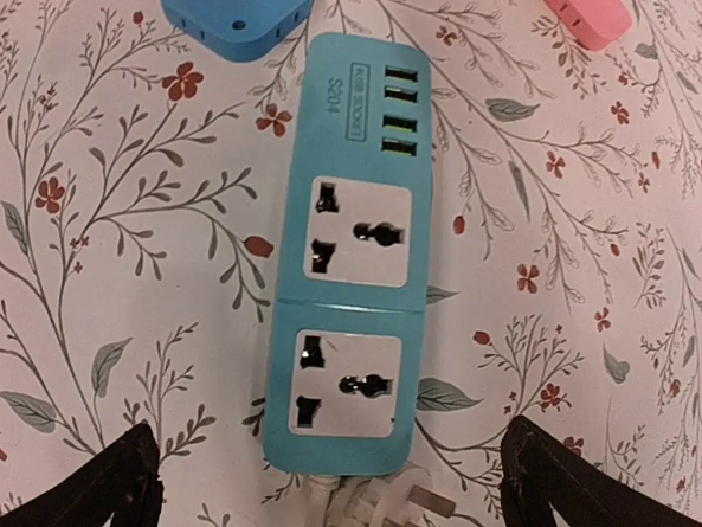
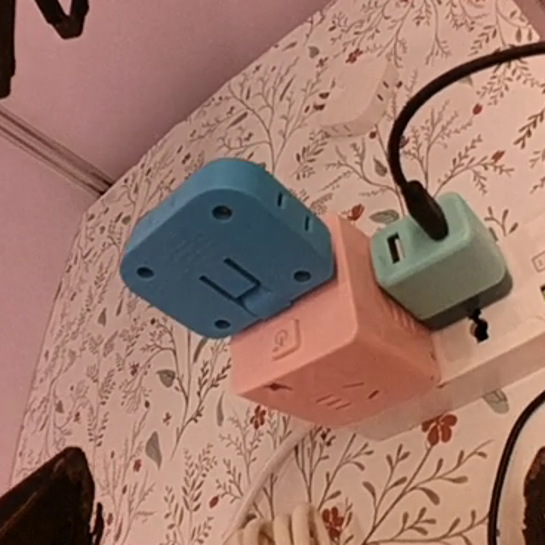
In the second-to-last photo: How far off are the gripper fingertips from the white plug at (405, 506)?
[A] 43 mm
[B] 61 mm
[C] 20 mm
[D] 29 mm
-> [B]
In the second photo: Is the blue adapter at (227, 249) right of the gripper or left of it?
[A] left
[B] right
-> [A]
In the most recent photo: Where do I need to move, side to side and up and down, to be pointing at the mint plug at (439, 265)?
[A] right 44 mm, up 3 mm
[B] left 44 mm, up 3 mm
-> [A]
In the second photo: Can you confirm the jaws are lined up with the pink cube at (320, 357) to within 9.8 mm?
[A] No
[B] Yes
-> [A]
